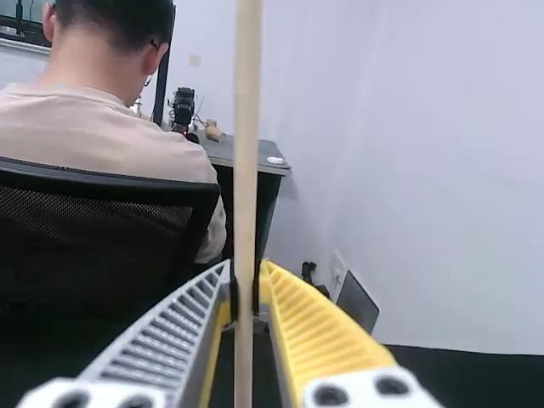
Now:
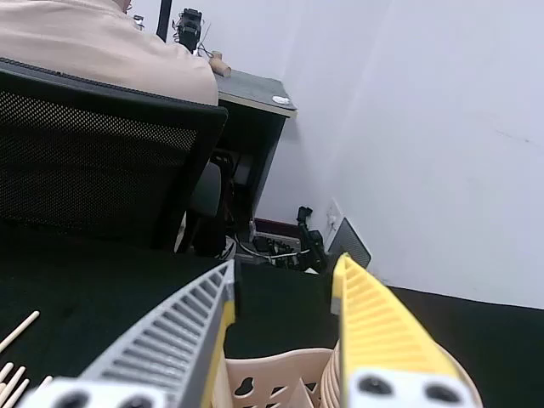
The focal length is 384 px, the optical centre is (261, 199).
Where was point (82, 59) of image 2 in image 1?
[84, 150]
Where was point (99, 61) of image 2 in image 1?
[100, 151]
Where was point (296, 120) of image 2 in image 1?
[291, 177]
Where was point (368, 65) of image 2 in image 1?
[355, 121]
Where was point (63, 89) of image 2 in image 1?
[66, 181]
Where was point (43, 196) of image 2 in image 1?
[47, 280]
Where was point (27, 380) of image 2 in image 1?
out of view
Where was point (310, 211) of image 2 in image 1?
[314, 265]
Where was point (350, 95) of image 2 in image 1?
[342, 150]
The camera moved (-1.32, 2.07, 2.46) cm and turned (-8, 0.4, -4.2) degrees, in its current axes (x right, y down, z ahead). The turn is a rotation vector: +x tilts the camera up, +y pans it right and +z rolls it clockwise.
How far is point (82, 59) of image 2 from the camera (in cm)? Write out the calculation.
In image 1: (84, 150)
Lens distortion: small
With the camera's turn undone = (84, 150) rotated by (8, -0.4, 4.2) degrees = (81, 80)
Disparity in y = 80 - 59 = 21 px
Pixels from centre = 80 - 199 = -119 px
Depth = (focal length * move down - pixels from centre * move ahead) / disparity = (384 * 2.07 - (-119) * 2.46) / 21 = (794.88 - (-292.74)) / 21 = 1087.62 / 21 = 51.8 cm
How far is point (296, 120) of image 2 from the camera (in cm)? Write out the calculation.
In image 1: (291, 177)
Lens distortion: small
With the camera's turn undone = (291, 177) rotated by (8, -0.4, 4.2) degrees = (292, 125)
Disparity in y = 125 - 120 = 5 px, too small to triangulate
Estimated depth ≈ 197.0 cm
